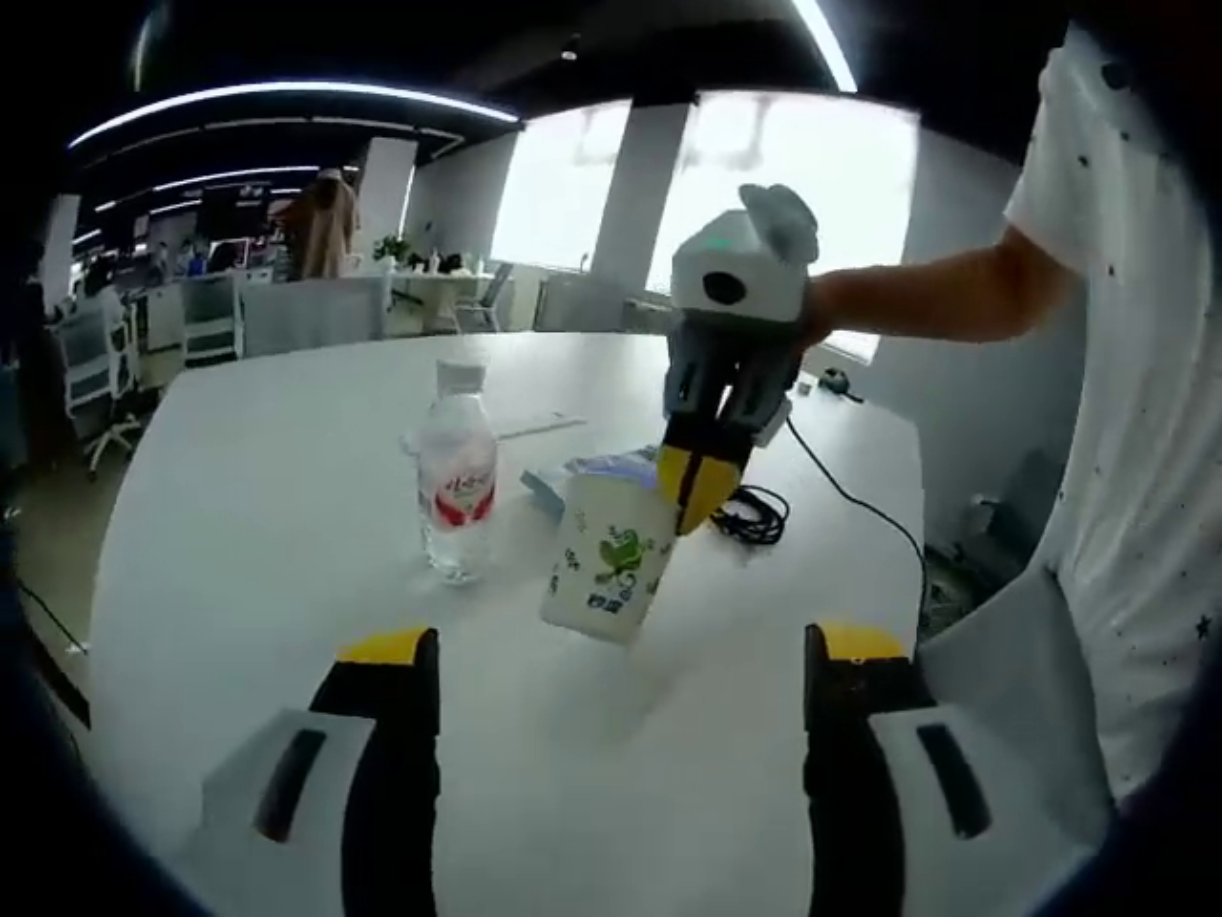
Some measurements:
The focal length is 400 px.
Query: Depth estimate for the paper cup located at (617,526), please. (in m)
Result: Close to 0.201 m.
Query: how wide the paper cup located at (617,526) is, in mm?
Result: Just about 57 mm.
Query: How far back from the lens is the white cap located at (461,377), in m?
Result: About 0.236 m.
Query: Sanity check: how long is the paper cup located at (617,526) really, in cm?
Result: I'd put the paper cup located at (617,526) at 8.3 cm.
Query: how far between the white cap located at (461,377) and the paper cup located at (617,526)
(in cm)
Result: Looks like 13.5 cm.
